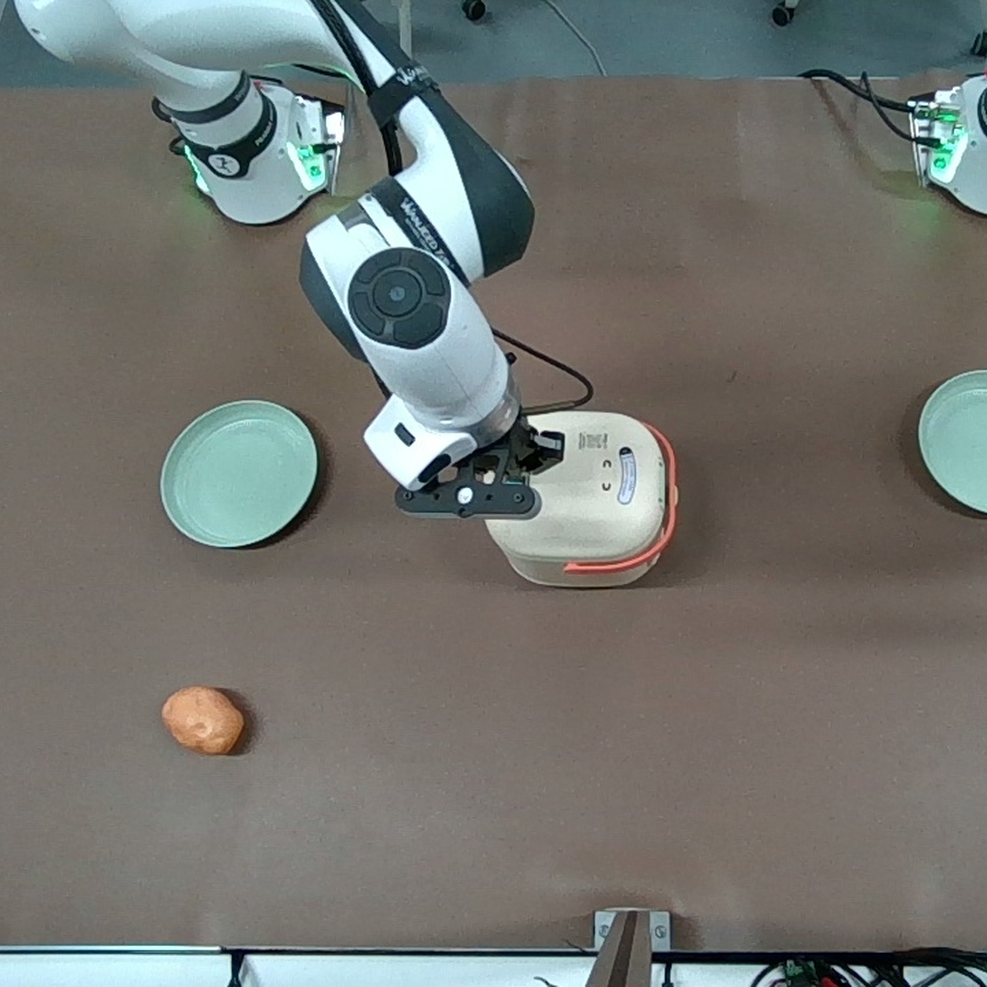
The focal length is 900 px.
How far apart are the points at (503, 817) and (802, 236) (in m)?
0.86
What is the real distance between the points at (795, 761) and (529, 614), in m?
0.35
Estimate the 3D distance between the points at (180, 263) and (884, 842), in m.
1.19
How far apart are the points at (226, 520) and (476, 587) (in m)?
0.33
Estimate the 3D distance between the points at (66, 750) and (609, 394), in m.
0.77
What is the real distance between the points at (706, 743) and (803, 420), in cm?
42.8
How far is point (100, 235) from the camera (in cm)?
129.9
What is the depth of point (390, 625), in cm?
108.8
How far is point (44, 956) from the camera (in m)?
0.97
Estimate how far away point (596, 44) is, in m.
2.44
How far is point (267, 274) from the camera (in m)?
1.26
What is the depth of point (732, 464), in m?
1.15
